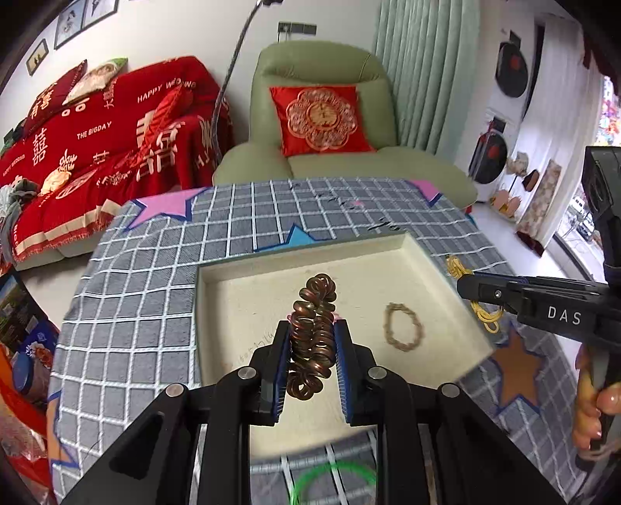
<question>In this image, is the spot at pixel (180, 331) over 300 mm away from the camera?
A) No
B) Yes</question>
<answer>A</answer>
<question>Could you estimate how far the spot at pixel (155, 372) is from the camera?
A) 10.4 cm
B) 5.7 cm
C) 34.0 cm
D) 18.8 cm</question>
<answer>D</answer>
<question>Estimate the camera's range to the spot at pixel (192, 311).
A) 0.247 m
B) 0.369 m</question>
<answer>A</answer>
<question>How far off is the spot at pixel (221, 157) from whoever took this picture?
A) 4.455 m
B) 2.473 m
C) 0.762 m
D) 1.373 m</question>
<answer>C</answer>
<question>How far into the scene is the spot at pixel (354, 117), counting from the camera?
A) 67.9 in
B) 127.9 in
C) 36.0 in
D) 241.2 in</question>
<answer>C</answer>
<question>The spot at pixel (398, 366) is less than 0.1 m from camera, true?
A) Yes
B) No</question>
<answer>B</answer>
